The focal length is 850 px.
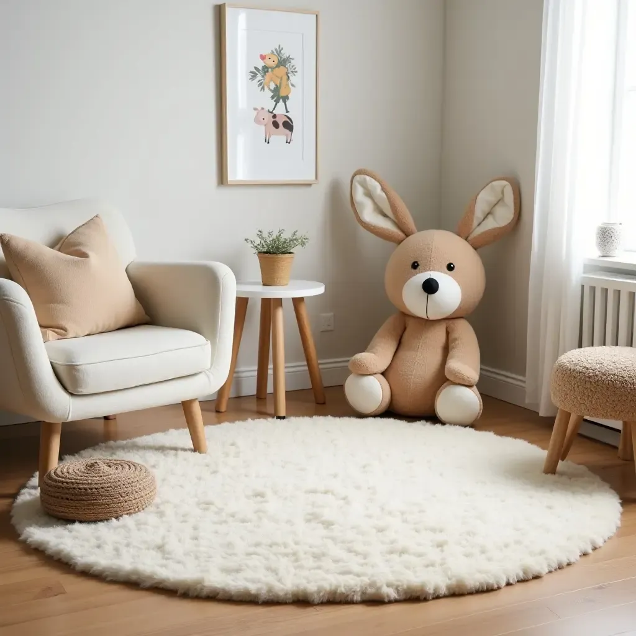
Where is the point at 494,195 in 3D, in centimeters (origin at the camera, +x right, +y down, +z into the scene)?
(76, -53, 365)

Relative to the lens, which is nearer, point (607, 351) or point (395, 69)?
point (607, 351)

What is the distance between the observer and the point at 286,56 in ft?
12.2

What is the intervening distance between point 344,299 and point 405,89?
104 centimetres

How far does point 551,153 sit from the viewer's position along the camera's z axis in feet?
10.8

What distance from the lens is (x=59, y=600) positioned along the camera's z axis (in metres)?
1.94

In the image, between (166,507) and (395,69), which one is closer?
(166,507)

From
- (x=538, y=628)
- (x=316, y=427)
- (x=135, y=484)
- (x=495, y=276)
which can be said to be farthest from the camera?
(x=495, y=276)

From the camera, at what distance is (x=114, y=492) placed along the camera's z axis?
2307 mm

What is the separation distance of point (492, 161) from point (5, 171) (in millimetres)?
2071

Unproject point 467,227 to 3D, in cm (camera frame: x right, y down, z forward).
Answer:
(65, -40, 367)

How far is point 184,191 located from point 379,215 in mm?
870

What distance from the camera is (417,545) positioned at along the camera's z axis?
215 centimetres

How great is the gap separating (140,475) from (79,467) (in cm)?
18

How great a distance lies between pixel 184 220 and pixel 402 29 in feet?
4.58

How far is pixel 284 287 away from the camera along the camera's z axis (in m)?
3.45

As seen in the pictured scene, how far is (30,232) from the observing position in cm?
305

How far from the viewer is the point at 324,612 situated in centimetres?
189

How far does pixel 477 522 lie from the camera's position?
2291 millimetres

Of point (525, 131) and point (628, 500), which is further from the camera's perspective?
point (525, 131)

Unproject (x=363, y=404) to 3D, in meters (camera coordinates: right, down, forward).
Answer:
(0.18, 0.35, 3.38)

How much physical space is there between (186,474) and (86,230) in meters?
0.97

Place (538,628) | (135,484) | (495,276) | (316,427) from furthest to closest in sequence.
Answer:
(495,276) → (316,427) → (135,484) → (538,628)
